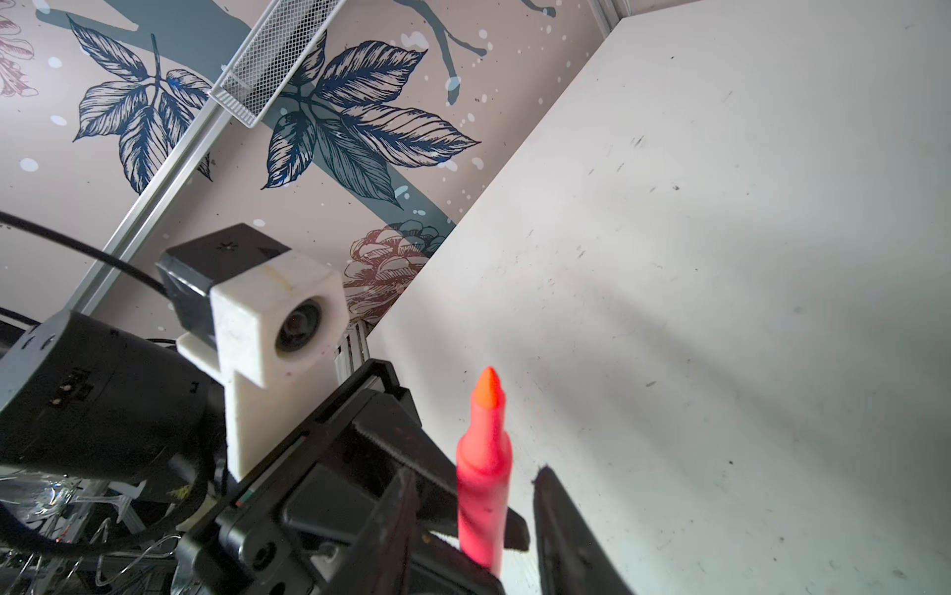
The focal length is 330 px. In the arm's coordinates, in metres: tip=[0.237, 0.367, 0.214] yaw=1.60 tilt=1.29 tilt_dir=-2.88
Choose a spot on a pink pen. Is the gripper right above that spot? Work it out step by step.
Pink pen: pixel (483, 453)
Going straight down, the gripper lands at: (669, 558)
Offset right in the picture ≈ 0.015 m (measured in the arm's xy plane; from this camera angle, the point appears left of the landing spot)
Offset up in the picture ≈ 0.001 m
Picture right, in the arm's axes = (cos(yaw), sin(yaw)) = (cos(1.60), sin(1.60)) = (-0.029, 1.000)
Picture up, in the arm's axes = (-sin(yaw), cos(yaw)) = (-1.000, -0.029)
Move = offset right * picture right + offset up * picture up = 0.015 * (-0.029, 1.000) + 0.001 * (-1.000, -0.029) = (-0.001, 0.015) m
New position = tip + move = (0.237, 0.367) + (-0.001, 0.015) = (0.236, 0.382) m
Length of the move = sqrt((-0.001)^2 + 0.015^2) = 0.015 m
Lined up (within 0.02 m)? 0.015 < 0.02, so yes
